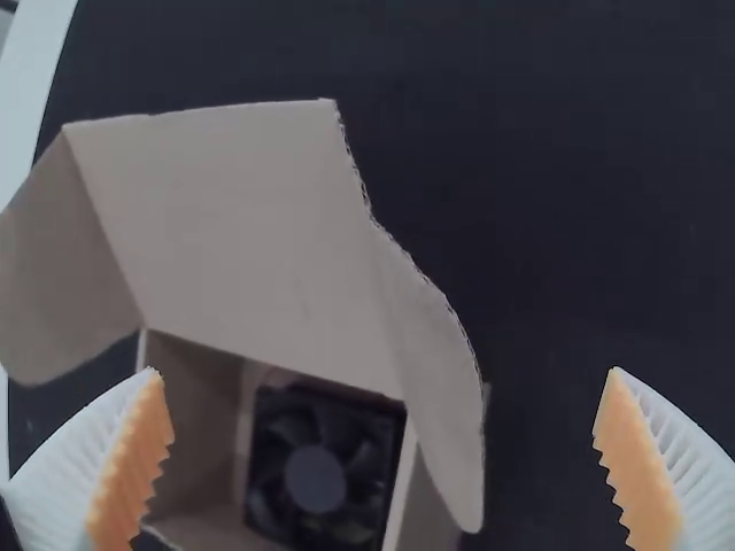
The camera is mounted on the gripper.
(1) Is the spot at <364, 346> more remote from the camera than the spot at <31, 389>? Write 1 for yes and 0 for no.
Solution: 0
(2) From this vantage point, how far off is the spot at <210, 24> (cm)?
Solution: 46.8 cm
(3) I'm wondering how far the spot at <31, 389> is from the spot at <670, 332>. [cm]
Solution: 57.5 cm
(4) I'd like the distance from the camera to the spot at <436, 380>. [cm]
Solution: 15.7 cm
